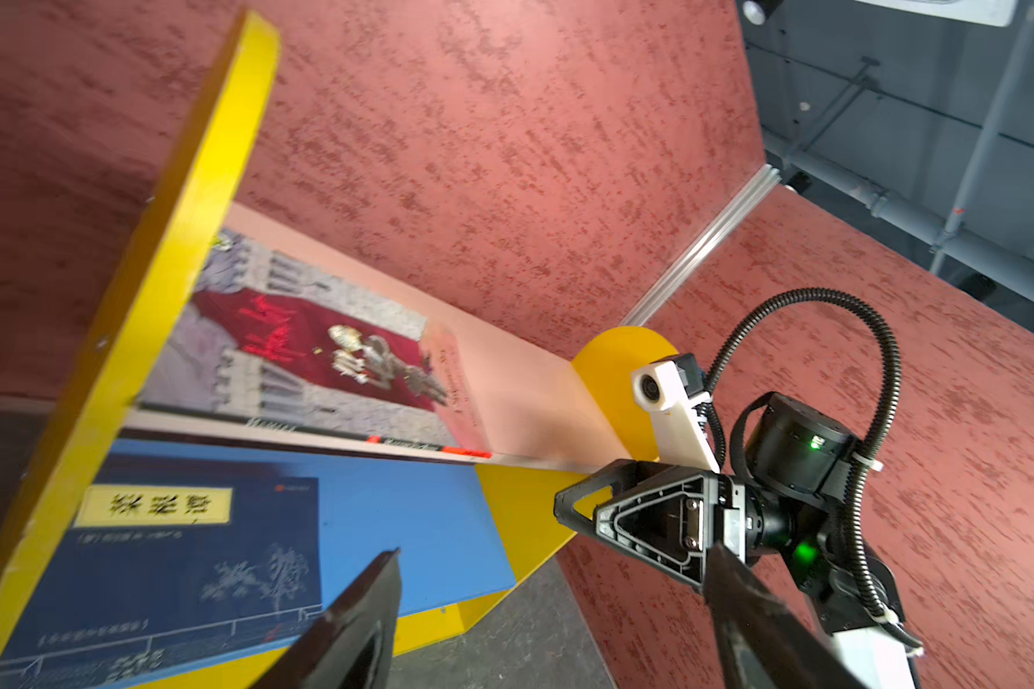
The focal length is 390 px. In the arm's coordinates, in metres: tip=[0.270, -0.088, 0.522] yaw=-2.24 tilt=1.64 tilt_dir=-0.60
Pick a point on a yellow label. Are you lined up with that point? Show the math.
Yellow label: pixel (114, 506)
Where the gripper would land if it went straight down: below the image
Error right in the image ≈ -0.167 m
Error up in the image ≈ 0.175 m
Image right, in the arm's axes = (cos(yaw), sin(yaw)) = (cos(-2.24), sin(-2.24)) = (-0.620, -0.784)
Image up, in the arm's axes = (-sin(yaw), cos(yaw)) = (0.784, -0.620)
Move = error right · image right + error up · image up = -0.167 · (-0.620, -0.784) + 0.175 · (0.784, -0.620) = (0.241, 0.022) m
New position = tip + move = (0.270, -0.088) + (0.241, 0.022) = (0.511, -0.066) m
Length of the move = √(0.241² + 0.022²) = 0.242 m
Lined up (within 0.02 m)? 0.242 ≥ 0.02, so no
